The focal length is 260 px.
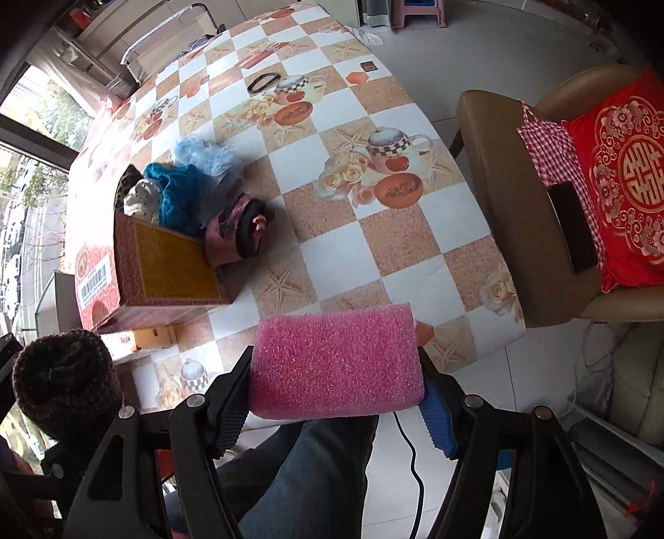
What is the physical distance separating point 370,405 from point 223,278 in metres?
0.239

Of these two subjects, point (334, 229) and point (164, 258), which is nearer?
point (164, 258)

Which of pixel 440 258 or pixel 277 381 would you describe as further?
pixel 440 258

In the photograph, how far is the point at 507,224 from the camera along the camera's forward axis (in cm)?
33.5

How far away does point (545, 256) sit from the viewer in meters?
0.317

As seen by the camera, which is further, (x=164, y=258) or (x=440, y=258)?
(x=440, y=258)

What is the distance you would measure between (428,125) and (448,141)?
0.724 metres

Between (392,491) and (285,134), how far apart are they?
1.160m

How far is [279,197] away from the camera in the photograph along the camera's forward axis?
27.0cm

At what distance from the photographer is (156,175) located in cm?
21.0

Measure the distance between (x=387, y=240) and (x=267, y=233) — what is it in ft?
0.420

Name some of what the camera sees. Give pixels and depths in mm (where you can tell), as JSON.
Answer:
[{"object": "blue knit", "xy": [179, 195], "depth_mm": 220}, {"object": "checkered table", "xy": [374, 232], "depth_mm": 251}, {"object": "pink-and-black knit", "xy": [241, 232], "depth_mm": 234}, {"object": "black hair band", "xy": [264, 82]}, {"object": "pink foam block", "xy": [336, 361], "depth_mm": 95}, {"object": "brown chair", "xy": [498, 199], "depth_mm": 339}]

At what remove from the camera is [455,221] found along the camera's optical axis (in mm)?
238

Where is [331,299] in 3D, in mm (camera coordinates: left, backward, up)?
(4, -252, -15)

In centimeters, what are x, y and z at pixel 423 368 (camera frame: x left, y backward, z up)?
(-3.5, -9.2, -3.3)

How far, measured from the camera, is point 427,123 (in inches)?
9.79

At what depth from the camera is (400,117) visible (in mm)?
254

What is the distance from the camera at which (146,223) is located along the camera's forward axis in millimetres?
168
